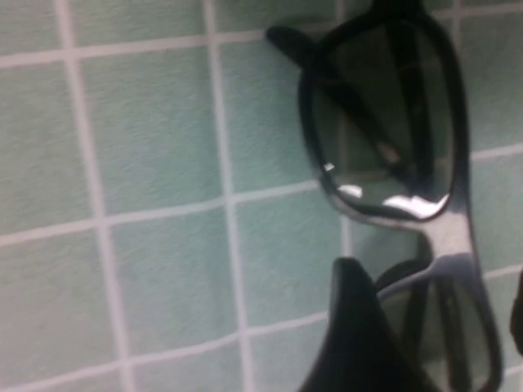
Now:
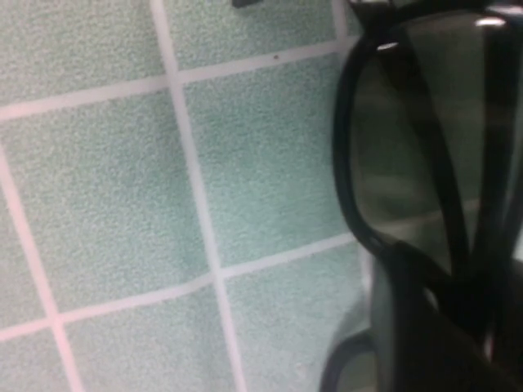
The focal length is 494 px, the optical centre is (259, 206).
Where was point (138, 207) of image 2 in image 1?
[175, 136]
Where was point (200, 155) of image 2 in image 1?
[226, 100]
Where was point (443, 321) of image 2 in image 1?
on the gripper
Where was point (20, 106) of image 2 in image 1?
[95, 44]
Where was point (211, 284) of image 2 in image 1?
[223, 206]
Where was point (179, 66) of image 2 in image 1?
[217, 27]
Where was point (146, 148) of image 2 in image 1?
[186, 89]
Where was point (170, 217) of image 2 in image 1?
[198, 147]
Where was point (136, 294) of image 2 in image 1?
[165, 207]
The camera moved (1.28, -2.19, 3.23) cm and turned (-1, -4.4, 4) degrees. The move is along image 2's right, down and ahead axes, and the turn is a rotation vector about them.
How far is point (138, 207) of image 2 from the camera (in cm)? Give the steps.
In image 1: (175, 136)
Lens distortion: small
Without the rotation = (175, 136) rotated by (1, 4.4, -4) degrees = (208, 133)
Shift in y = 133 - 207 = -74 px
Pixels from centre = 133 - 206 = -73 px
Depth = (focal length · move down - pixels from centre · move ahead) / shift = (494 · (-2.19) - (-73) · 3.23) / (-74) = (-1081.86 - (-235.79)) / (-74) = -846.07 / (-74) = 11.4 cm
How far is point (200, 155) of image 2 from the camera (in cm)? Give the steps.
In image 1: (226, 100)
Lens distortion: small
Without the rotation = (226, 100) rotated by (1, 4.4, -4) degrees = (256, 92)
Shift in y = 92 - 155 = -63 px
Pixels from centre = 92 - 206 = -114 px
Depth = (focal length · move down - pixels from centre · move ahead) / shift = (494 · (-2.19) - (-114) · 3.23) / (-63) = (-1081.86 - (-368.22)) / (-63) = -713.64 / (-63) = 11.3 cm
